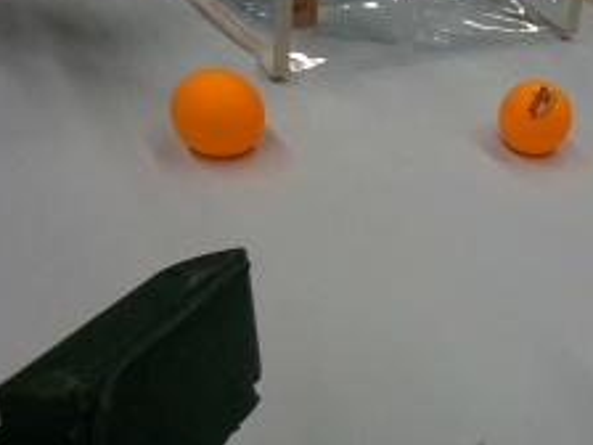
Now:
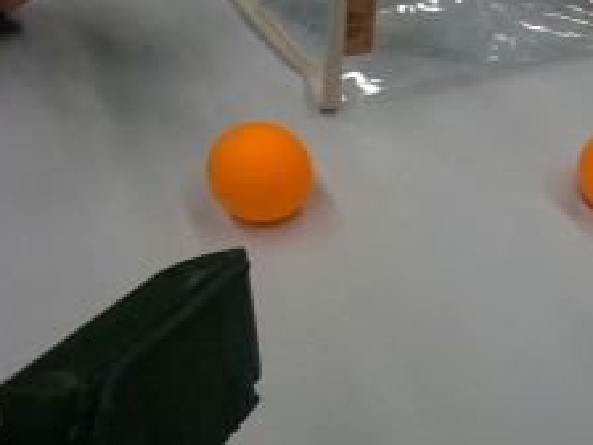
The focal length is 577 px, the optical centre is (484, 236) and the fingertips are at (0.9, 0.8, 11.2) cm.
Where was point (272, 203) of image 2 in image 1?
[230, 138]
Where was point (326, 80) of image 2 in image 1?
[276, 52]
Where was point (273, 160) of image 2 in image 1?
[231, 99]
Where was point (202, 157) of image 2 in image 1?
[165, 99]
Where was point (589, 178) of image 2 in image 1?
[507, 123]
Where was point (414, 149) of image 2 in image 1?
[355, 108]
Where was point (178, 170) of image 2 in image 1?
[141, 118]
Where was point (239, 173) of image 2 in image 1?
[199, 108]
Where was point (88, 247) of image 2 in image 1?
[59, 175]
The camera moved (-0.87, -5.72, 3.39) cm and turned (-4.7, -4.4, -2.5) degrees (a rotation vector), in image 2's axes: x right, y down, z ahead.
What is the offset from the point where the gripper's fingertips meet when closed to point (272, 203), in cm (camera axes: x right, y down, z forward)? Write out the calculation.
Match in image 1: (230, 138)
Lens distortion: small
With the camera's turn undone = (230, 138) rotated by (4.7, 4.4, 2.5) degrees = (283, 82)
Disparity in y = 82 - 203 = -121 px
Pixels from centre = 82 - 236 = -154 px
Depth = (focal length × move down - pixels from centre × move ahead) / disparity = (577 × (-5.72) - (-154) × 3.39) / (-121) = (-3300.44 - (-522.06)) / (-121) = -2778.38 / (-121) = 23.0 cm
Right of the camera = (x - centre x) × depth / focal length = (272 - 484) × 23.0 / 577 = -8.5 cm
Down from the camera = (y - centre y) × depth / focal length = (203 - 236) × 23.0 / 577 = -1.3 cm
Offset = (right, down, depth) - fingertips = (-8.5, -1.3, 23.0) - (0.9, 0.8, 11.2) = (-9.4, -2.1, 11.8) cm
Between the fingers? no
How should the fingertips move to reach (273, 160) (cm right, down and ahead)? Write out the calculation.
Match in image 1: (231, 99)
Lens distortion: small
With the camera's turn undone = (231, 99) rotated by (4.7, 4.4, 2.5) degrees = (284, 43)
Disparity in y = 43 - 160 = -117 px
Pixels from centre = 43 - 236 = -193 px
Depth = (focal length × move down - pixels from centre × move ahead) / disparity = (577 × (-5.72) - (-193) × 3.39) / (-117) = (-3300.44 - (-654.27)) / (-117) = -2646.17 / (-117) = 22.6 cm
Right of the camera = (x - centre x) × depth / focal length = (273 - 484) × 22.6 / 577 = -8.3 cm
Down from the camera = (y - centre y) × depth / focal length = (160 - 236) × 22.6 / 577 = -3.0 cm
Offset = (right, down, depth) - fingertips = (-8.3, -3.0, 22.6) - (0.9, 0.8, 11.2) = (-9.2, -3.8, 11.4) cm
Between the fingers? no
